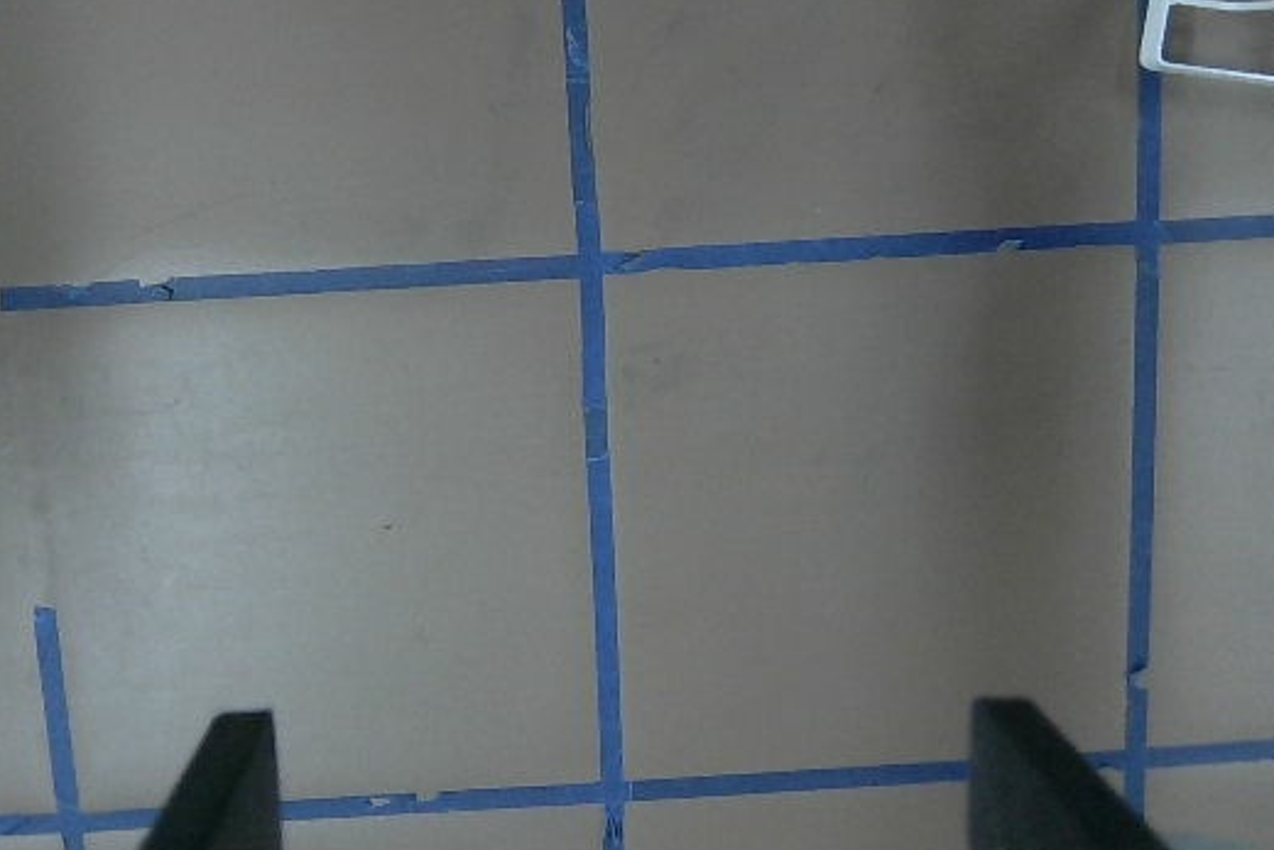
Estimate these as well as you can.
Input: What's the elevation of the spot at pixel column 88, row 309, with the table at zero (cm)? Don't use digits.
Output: Zero centimetres
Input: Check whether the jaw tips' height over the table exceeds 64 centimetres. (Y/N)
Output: N
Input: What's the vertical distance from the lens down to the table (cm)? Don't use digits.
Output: Forty-eight centimetres
